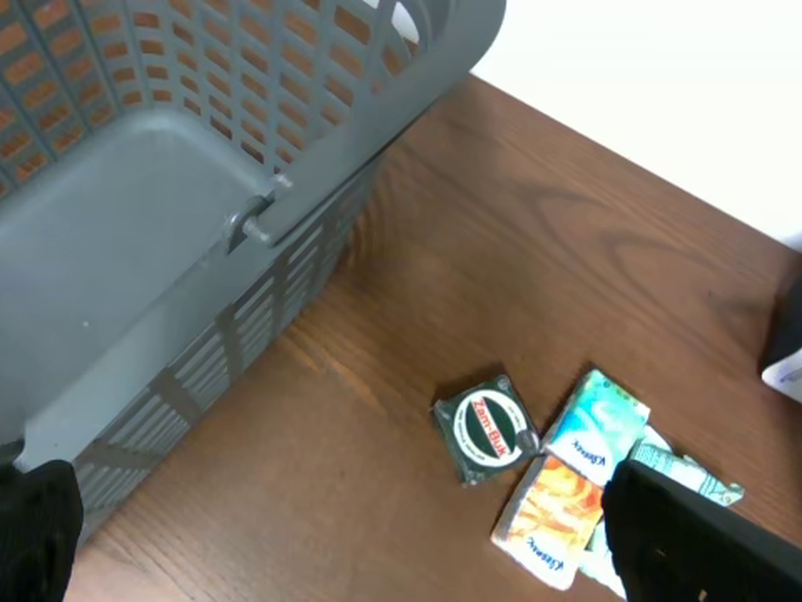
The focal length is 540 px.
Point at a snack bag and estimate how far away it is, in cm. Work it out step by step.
Position in the image: (552, 515)
Edges: (524, 568), (580, 477)
Span in the image = √((580 − 524)² + (568 − 477)²) = 107 px
Physical span ≈ 7.5 cm
Depth = focal length × physical span / span in the image = 540 × 7.5 / 107 = 37.9 cm
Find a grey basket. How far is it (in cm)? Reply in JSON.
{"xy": [87, 159], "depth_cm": 44.9}
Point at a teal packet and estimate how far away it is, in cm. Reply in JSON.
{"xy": [595, 432], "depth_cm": 39.8}
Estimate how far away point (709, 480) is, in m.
0.381
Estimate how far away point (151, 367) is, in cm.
14.7
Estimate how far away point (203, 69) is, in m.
0.403
